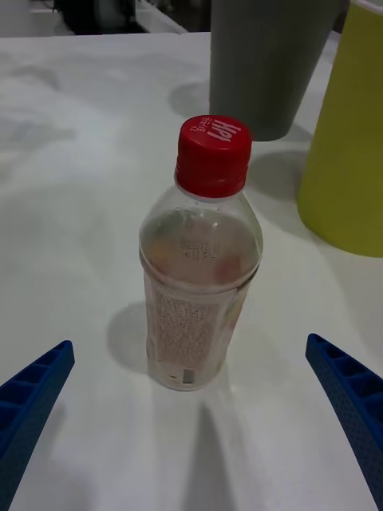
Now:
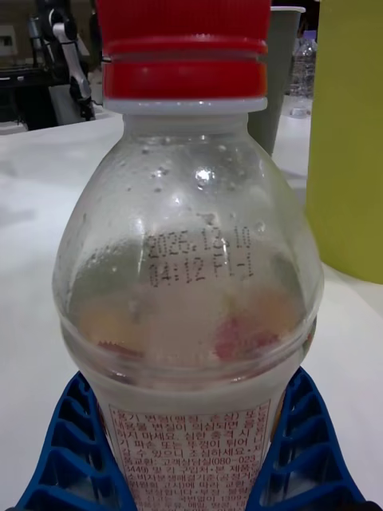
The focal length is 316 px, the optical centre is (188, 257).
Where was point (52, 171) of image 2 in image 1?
[93, 90]
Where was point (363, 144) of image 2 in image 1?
[349, 138]
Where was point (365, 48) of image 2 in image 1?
[364, 63]
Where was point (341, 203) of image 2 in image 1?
[325, 180]
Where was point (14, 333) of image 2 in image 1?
[62, 232]
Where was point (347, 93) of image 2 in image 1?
[346, 94]
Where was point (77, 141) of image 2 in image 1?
[118, 58]
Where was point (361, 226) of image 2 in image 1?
[335, 201]
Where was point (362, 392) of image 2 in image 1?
[292, 316]
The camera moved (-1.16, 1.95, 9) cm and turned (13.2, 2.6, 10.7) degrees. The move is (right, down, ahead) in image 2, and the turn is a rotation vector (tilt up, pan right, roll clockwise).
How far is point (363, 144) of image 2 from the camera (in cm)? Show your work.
Same point in image 1: (349, 138)
Lens distortion: small
Corrected for the turn = (349, 138) rotated by (-13.2, -2.6, -10.7) degrees = (306, 193)
Shift in x = 306 − 363 = -57 px
Pixels from centre = 306 − 188 = 118 px
Depth = (focal length × move right − pixels from centre × move ahead) ÷ shift = (316 × (-1.16) − 118 × 9) ÷ (-57) = (-366.56 − 1062) ÷ (-57) = -1428.56 ÷ (-57) = 25.1 cm
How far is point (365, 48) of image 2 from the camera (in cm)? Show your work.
Same point in image 1: (364, 63)
Lens distortion: too large to triangulate
Depth ≈ 21.2 cm
